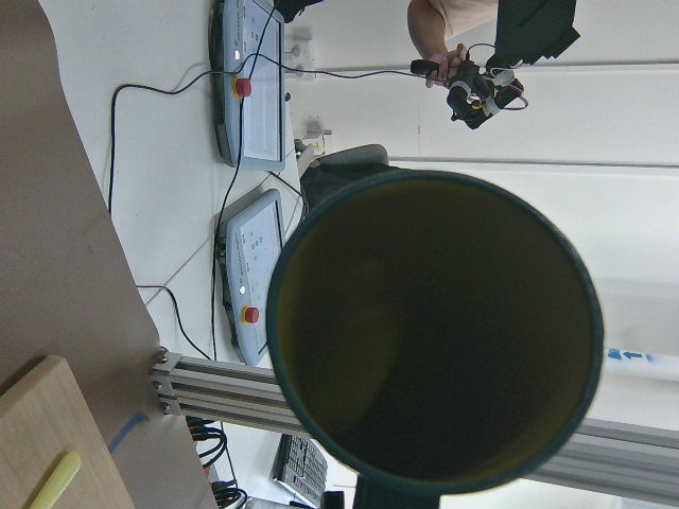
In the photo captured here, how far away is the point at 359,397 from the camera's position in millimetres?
160

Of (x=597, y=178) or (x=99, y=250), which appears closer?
(x=99, y=250)

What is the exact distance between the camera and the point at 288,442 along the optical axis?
3.980 ft

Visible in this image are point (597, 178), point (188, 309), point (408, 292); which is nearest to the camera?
point (408, 292)

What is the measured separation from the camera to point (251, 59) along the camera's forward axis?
84.0cm

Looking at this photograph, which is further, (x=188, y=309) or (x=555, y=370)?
(x=188, y=309)

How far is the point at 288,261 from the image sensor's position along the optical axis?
10.7 cm

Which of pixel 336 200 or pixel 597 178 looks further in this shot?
pixel 597 178

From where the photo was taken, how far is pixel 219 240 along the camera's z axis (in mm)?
831

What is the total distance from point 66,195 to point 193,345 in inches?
15.40

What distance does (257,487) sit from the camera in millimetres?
1083

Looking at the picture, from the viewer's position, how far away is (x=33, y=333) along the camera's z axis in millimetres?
374

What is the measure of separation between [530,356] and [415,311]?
0.144ft

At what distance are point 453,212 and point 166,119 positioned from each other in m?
0.64

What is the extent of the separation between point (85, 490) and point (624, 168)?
92.79 inches

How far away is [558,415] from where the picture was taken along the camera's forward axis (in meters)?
0.11

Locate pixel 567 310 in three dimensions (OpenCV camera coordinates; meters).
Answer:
(0.054, 0.013, 0.117)

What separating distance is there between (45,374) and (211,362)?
171 mm

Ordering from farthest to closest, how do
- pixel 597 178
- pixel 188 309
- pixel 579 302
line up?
pixel 597 178 > pixel 188 309 > pixel 579 302

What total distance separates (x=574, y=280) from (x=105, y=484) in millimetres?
462

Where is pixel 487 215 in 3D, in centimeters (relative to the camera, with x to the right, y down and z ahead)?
(3.7, -1.1, 12.5)

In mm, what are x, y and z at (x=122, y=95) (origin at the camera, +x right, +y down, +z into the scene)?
(-263, -195, 596)

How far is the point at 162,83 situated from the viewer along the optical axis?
668 millimetres
